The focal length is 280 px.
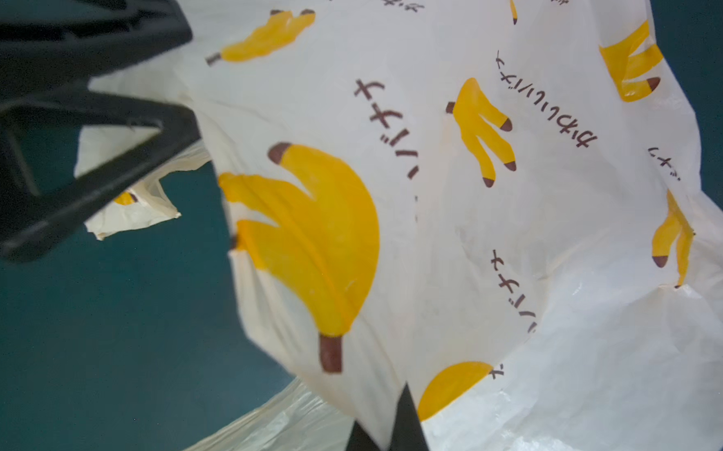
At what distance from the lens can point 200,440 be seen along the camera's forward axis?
29.5 cm

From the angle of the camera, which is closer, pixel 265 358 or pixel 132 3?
pixel 132 3

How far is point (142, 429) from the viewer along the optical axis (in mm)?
309

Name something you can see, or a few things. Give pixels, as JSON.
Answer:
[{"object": "bag", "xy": [533, 240]}]

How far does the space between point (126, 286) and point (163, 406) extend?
0.408ft

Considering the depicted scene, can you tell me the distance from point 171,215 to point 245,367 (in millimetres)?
165

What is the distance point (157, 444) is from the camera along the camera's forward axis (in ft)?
1.001

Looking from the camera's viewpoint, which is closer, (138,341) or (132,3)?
(132,3)

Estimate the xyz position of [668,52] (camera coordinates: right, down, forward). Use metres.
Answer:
(0.256, -0.136, 0.206)

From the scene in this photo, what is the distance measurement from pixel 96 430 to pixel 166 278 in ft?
0.563

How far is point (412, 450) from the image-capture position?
6.6 centimetres

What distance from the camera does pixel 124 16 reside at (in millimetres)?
93

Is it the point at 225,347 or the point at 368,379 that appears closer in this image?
the point at 368,379

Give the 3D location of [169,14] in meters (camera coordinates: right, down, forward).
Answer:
(-0.070, -0.072, 0.105)

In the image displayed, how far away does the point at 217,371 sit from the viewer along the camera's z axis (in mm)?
293

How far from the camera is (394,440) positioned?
0.069 meters

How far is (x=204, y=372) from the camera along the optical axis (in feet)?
0.971

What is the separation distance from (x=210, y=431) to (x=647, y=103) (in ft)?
1.618
